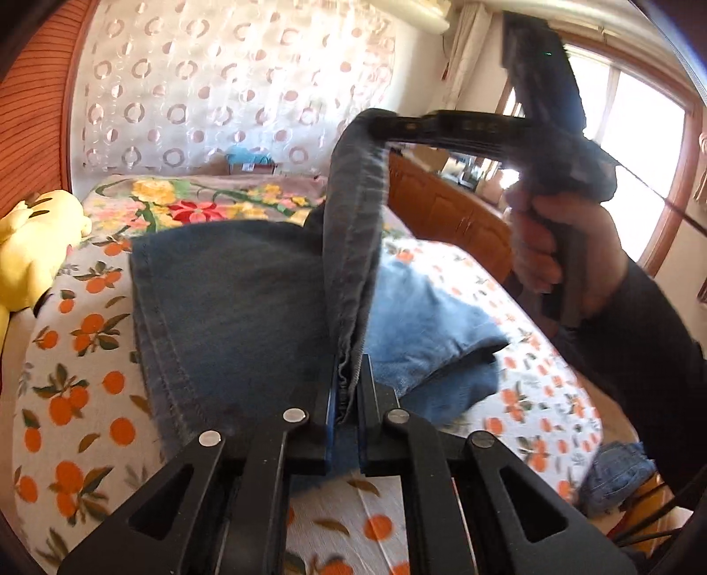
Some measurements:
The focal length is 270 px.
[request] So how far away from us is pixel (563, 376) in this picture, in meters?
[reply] It's 0.320 meters away.
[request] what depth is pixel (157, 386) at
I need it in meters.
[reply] It's 0.138 meters away.
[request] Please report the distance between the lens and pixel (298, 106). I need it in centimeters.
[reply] 161.0 centimeters from the camera.
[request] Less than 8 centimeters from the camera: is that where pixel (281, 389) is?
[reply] no
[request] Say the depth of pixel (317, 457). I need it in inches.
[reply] About 2.4 inches from the camera.
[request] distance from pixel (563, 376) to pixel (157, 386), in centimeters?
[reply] Best guess: 51.1 centimeters.
